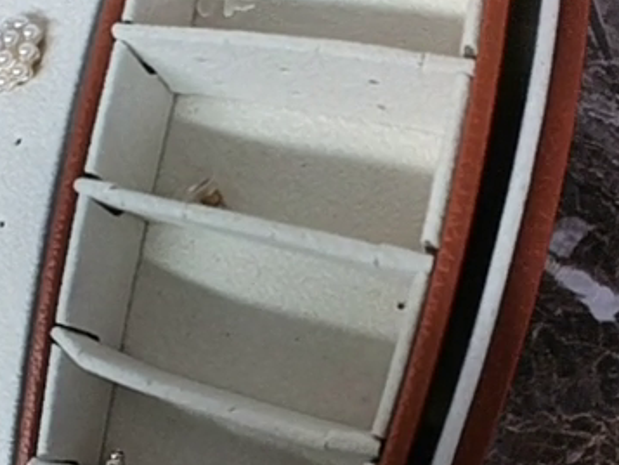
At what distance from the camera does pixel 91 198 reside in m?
0.086

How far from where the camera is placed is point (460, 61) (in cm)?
6.9

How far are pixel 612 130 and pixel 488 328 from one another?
0.078m

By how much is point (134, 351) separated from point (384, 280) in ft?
0.141

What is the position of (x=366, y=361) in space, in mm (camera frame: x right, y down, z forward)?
(8, 17, 80)

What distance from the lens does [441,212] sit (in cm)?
6.9

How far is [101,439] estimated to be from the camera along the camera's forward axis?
0.091 metres

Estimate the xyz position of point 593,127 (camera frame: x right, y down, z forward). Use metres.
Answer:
(0.063, -0.023, 0.120)

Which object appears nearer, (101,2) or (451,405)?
(451,405)

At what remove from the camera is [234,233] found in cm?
8.1

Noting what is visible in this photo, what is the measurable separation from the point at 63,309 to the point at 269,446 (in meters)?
0.038

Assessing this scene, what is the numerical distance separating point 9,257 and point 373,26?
6.9 cm

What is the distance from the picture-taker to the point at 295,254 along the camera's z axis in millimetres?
84

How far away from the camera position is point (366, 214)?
0.084 m

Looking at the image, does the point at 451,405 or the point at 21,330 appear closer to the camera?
the point at 451,405

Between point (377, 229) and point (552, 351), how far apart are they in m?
0.063

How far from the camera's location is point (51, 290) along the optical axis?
0.086 m

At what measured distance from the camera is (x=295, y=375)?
82 mm

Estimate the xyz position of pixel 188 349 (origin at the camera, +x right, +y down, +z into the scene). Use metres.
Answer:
(-0.019, 0.018, 0.089)
